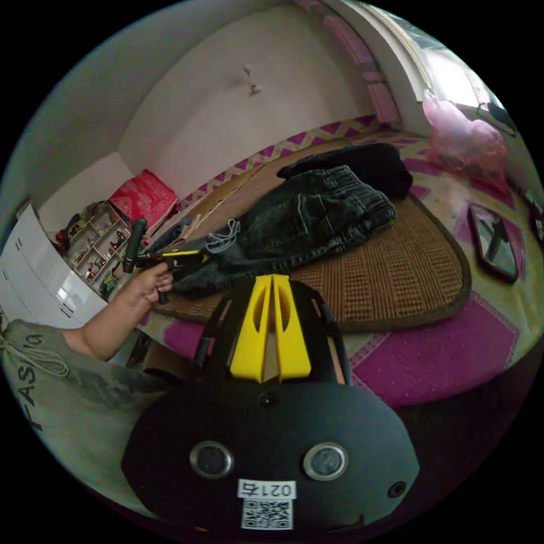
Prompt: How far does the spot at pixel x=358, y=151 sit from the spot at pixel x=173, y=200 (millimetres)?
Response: 3918 millimetres

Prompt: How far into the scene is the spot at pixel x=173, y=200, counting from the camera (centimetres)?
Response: 303.1 centimetres

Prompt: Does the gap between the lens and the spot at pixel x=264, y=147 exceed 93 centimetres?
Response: Yes

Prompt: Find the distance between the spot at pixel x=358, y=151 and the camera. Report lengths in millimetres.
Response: 356 millimetres

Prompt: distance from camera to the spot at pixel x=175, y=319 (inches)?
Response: 15.8 inches

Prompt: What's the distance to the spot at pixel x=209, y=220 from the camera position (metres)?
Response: 1.038 metres

